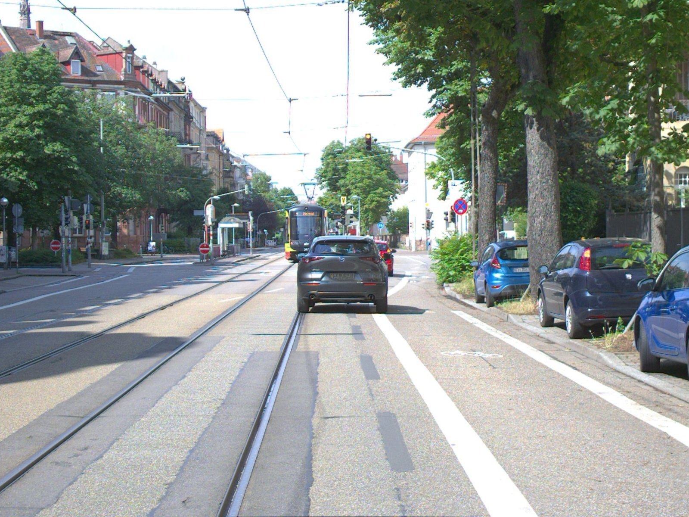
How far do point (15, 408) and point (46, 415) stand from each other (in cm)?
58

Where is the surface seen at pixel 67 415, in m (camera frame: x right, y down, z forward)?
(-2.36, 1.33, 12.57)

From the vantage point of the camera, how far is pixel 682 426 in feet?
39.4

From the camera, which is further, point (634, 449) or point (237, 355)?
point (237, 355)

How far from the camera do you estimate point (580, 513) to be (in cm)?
816

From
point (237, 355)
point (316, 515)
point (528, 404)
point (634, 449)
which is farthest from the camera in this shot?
point (237, 355)

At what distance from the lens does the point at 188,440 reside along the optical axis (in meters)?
10.9

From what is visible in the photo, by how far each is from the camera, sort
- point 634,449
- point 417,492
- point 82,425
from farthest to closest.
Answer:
point 82,425 → point 634,449 → point 417,492

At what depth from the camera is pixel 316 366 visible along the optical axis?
17.1 metres

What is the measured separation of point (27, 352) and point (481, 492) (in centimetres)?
1189

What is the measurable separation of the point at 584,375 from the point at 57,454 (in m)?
7.86

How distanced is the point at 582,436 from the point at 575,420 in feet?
3.23

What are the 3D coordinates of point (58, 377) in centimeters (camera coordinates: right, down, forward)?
(-308, 127, 1588)

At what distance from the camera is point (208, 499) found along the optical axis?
27.7 ft

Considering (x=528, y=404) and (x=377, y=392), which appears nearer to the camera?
(x=528, y=404)

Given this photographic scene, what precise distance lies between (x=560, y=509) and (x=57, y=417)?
5.46 metres

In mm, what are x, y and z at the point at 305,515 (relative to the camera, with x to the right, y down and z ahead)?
(-209, 1379, 7978)

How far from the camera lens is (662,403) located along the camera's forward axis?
45.8ft

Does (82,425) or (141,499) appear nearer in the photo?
(141,499)

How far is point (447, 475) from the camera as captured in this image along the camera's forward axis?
30.7ft

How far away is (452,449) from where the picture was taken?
412 inches

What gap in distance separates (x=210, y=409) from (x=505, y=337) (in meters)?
10.9

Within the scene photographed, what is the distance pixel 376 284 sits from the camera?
27.9 metres
